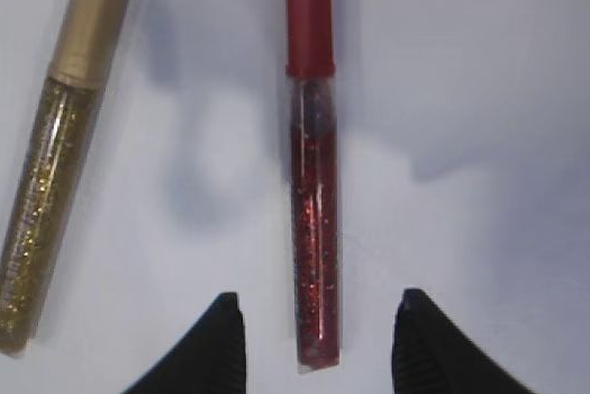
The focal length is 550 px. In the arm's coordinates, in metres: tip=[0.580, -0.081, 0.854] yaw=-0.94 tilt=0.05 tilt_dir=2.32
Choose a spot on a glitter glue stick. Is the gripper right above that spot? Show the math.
Glitter glue stick: at (80, 64)
Spot straight below the gripper: (320, 212)
Gap right in the picture ≈ -0.066 m
Gap up in the picture ≈ 0.041 m
Picture right, in the arm's axes = (cos(yaw), sin(yaw)) = (cos(-0.94), sin(-0.94)) = (0.590, -0.808)
Picture up, in the arm's axes = (-sin(yaw), cos(yaw)) = (0.808, 0.590)
Move = gap right × picture right + gap up × picture up = -0.066 × (0.590, -0.808) + 0.041 × (0.808, 0.590) = (-0.006, 0.078) m
Goal = tip + move = (0.580, -0.081) + (-0.006, 0.078) = (0.574, -0.003) m
Distance to move = √((-0.006)² + 0.078²) = 0.078 m
Lined up (within 0.02 m)? 0.078 ≥ 0.02, so no
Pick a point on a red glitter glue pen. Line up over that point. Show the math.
Red glitter glue pen: at (310, 68)
Spot straight below the gripper: (320, 212)
Gap right in the picture ≈ -0.004 m
Gap up in the picture ≈ 0.041 m
Picture right, in the arm's axes = (cos(yaw), sin(yaw)) = (cos(-0.94), sin(-0.94)) = (0.590, -0.808)
Picture up, in the arm's axes = (-sin(yaw), cos(yaw)) = (0.808, 0.590)
Move = gap right × picture right + gap up × picture up = -0.004 × (0.590, -0.808) + 0.041 × (0.808, 0.590) = (0.031, 0.027) m
Goal = tip + move = (0.580, -0.081) + (0.031, 0.027) = (0.611, -0.054) m
Distance to move = √(0.031² + 0.027²) = 0.041 m
Already lined up (within 0.02 m)? 0.041 ≥ 0.02, so no
